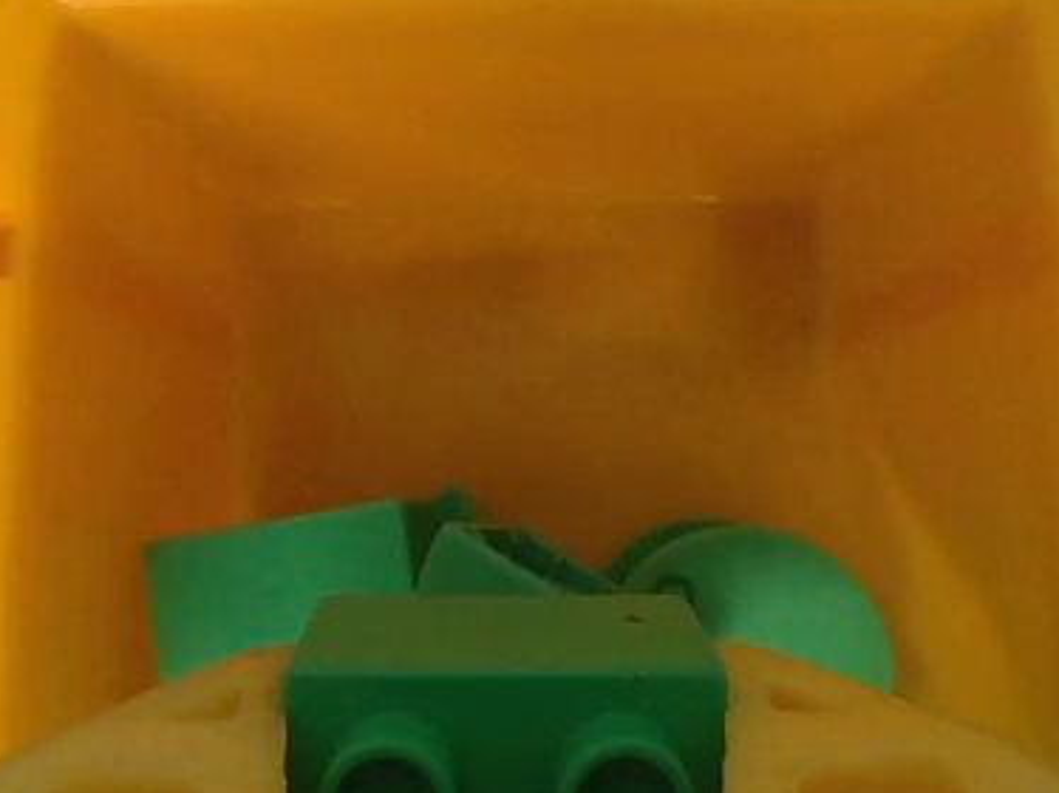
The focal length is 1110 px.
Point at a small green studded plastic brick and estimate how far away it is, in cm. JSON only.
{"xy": [505, 726], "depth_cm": 7.3}
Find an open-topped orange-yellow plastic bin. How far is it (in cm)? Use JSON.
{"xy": [533, 4], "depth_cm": 11.5}
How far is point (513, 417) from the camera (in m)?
0.179
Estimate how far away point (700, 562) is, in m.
0.145
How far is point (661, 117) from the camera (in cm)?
14.2
